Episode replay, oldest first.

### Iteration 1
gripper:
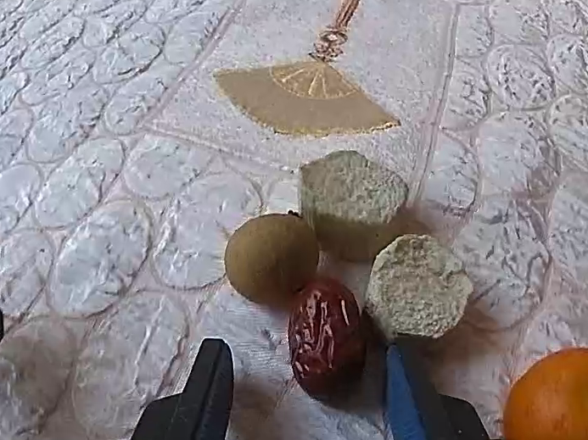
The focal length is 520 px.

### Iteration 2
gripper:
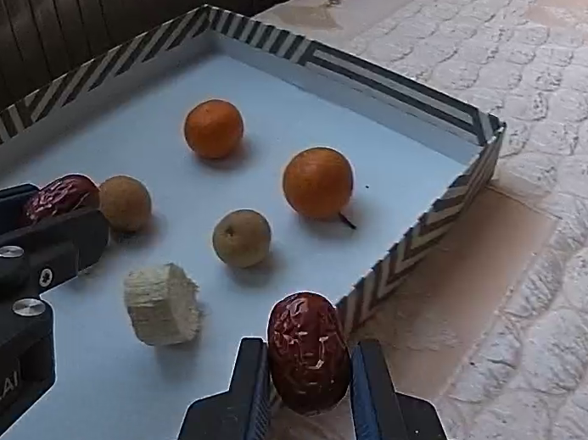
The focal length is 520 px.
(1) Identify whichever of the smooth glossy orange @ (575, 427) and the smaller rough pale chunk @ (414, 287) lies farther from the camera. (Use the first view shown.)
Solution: The smaller rough pale chunk
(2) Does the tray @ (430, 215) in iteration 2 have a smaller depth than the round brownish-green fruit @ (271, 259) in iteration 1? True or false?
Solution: False
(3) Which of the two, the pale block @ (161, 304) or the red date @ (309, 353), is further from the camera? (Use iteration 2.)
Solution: The pale block
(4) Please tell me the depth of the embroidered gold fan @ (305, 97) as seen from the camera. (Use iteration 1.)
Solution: 19.1 cm
